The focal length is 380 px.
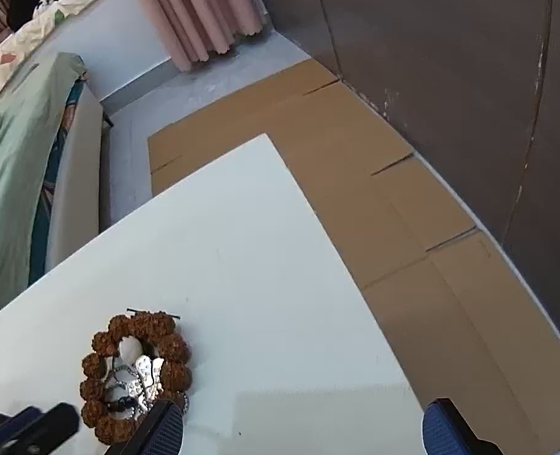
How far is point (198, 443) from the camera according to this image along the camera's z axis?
18.7 cm

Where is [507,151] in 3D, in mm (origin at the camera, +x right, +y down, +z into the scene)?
(353, -137, 514)

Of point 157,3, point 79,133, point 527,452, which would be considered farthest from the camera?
point 157,3

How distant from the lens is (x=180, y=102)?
1434 millimetres

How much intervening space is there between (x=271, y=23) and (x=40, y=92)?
3.460ft

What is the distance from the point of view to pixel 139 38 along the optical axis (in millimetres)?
1446

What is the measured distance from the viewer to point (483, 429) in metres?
0.473

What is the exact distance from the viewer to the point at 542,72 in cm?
35.9

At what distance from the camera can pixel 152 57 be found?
60.45 inches

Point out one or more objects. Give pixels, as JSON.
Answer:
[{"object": "brown bracelet", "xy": [136, 381]}]

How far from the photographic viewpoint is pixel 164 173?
1.151 meters

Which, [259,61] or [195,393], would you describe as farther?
[259,61]

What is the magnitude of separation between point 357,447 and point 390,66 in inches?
31.73

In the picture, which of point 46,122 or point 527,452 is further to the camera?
point 46,122

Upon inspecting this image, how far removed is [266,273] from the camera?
240 mm

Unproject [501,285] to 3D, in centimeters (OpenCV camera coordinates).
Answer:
(40.8, 9.2, 60.7)

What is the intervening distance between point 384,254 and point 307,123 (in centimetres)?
50.4

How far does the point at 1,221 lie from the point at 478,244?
35.55 inches
